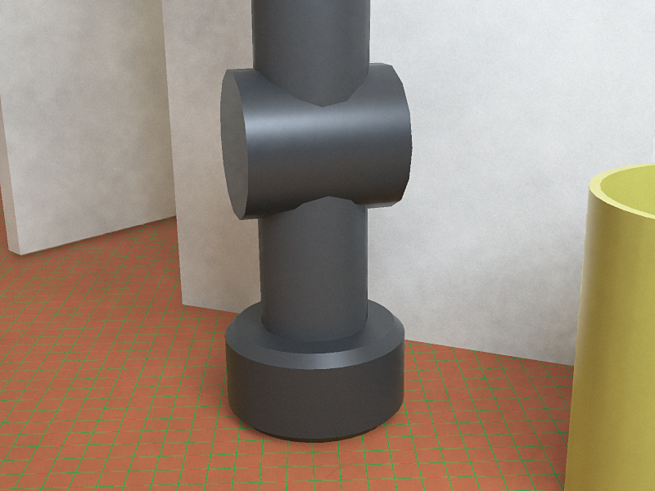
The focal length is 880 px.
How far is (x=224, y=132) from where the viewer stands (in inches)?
12.57

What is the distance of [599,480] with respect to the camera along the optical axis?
25.0 cm

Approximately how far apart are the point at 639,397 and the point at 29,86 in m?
0.39

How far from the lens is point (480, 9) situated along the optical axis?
0.34 m

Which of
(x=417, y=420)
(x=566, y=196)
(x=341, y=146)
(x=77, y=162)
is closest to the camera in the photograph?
(x=341, y=146)

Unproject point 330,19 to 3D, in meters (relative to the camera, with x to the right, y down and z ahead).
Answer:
(0.001, -0.072, 0.279)

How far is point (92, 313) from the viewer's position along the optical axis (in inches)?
17.13

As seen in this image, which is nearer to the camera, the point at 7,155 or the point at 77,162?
the point at 7,155

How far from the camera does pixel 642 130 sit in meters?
0.33

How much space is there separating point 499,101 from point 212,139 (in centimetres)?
13.6

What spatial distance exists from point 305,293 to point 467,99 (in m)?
0.11

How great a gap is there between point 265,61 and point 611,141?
0.464 ft

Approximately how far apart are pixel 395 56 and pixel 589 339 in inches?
6.43

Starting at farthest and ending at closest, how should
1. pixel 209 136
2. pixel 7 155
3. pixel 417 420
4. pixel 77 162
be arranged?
1. pixel 77 162
2. pixel 7 155
3. pixel 209 136
4. pixel 417 420

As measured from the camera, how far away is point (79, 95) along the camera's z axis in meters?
0.52

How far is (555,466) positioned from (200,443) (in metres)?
0.12

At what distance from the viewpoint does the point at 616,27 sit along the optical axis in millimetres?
327

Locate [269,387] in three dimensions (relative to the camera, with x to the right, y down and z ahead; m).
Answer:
(-0.020, 0.050, 0.308)

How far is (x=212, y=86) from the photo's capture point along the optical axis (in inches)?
15.85

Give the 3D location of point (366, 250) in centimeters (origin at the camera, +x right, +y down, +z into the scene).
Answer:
(1.4, 0.2, 32.2)

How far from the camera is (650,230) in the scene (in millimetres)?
219

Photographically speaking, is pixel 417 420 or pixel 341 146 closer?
pixel 341 146
